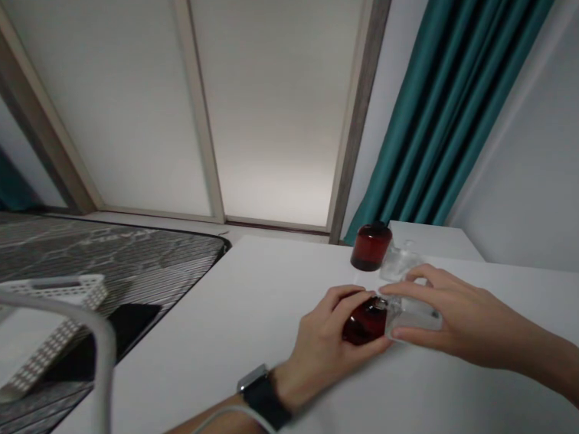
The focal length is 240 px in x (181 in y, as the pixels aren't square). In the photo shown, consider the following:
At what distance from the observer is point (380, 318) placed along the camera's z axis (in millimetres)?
288

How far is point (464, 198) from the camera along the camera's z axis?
3.841 feet

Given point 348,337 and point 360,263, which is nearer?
point 348,337

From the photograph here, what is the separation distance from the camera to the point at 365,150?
1.120m

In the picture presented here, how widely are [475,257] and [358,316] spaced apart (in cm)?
108.4

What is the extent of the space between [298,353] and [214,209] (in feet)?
5.950

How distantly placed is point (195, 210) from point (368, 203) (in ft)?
4.368

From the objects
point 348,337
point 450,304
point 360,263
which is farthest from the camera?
point 360,263

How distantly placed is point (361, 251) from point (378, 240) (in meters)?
0.053

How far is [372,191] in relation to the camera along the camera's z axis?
120.4 cm

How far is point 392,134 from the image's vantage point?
0.949 metres

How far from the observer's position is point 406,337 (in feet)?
0.756

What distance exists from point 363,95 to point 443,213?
2.948 ft

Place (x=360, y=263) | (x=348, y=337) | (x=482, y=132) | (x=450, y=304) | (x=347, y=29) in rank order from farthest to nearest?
1. (x=347, y=29)
2. (x=482, y=132)
3. (x=360, y=263)
4. (x=348, y=337)
5. (x=450, y=304)

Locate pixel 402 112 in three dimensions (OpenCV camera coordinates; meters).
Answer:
(0.453, -0.573, 0.859)

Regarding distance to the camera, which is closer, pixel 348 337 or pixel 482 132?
pixel 348 337

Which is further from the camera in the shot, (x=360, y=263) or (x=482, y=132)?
(x=482, y=132)

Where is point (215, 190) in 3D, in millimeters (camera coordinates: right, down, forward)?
(-471, -253, 1845)

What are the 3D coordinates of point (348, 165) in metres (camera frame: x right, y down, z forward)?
(0.311, -0.365, 1.245)

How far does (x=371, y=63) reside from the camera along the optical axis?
34.17 inches

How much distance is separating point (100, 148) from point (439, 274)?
6.914 ft

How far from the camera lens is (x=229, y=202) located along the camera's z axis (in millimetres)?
1904

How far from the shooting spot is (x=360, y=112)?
1.017 metres
